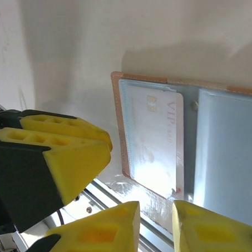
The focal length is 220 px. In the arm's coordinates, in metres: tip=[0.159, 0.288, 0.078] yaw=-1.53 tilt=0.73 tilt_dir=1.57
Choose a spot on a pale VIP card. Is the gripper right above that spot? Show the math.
Pale VIP card: at (157, 139)
Going straight down, the gripper lands at: (218, 160)
Error right in the image: about -0.049 m
Error up in the image: about -0.001 m
Image right, in the arm's axes = (cos(yaw), sin(yaw)) = (cos(-1.53), sin(-1.53)) = (0.041, -0.999)
Image up, in the arm's axes = (-sin(yaw), cos(yaw)) = (0.999, 0.041)
Move = error right * image right + error up * image up = -0.049 * (0.041, -0.999) + (-0.001) * (0.999, 0.041) = (-0.003, 0.049) m
New position = tip + move = (0.159, 0.288) + (-0.003, 0.049) = (0.156, 0.337) m
Distance to move = sqrt((-0.003)^2 + 0.049^2) = 0.049 m
Lined up (within 0.02 m)? 0.049 >= 0.02, so no
